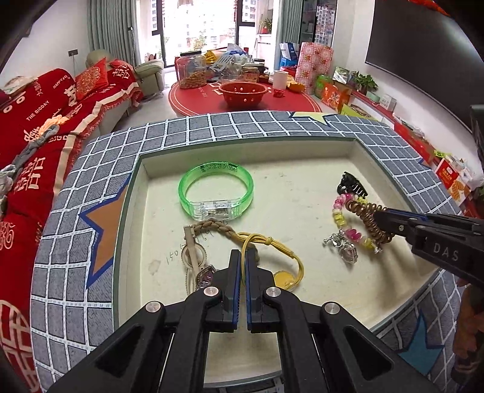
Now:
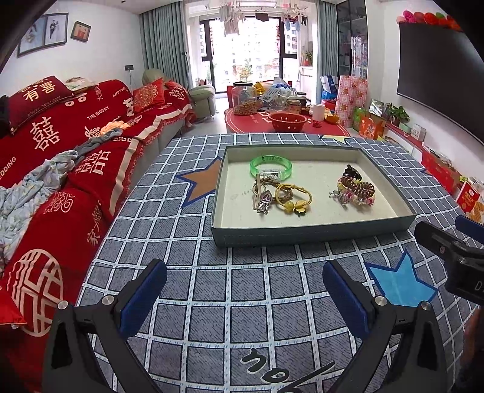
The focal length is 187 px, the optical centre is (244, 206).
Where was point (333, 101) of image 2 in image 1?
[293, 68]
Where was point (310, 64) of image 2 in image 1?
[269, 32]
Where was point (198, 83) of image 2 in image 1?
[147, 58]
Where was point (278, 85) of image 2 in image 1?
[232, 52]
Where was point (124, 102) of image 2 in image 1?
[65, 91]
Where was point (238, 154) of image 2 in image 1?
[162, 163]
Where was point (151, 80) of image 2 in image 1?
[94, 62]
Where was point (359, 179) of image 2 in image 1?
[363, 195]
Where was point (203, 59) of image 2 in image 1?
[153, 33]
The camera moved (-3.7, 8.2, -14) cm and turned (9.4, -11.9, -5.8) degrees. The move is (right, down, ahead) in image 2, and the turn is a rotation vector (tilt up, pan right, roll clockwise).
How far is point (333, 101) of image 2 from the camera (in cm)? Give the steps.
In image 1: (293, 68)
Lens distortion: too large to triangulate
Estimated depth ≈ 232.5 cm
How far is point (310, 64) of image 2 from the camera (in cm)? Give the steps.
In image 1: (269, 32)
Lens distortion: too large to triangulate
Estimated depth ≈ 318.8 cm
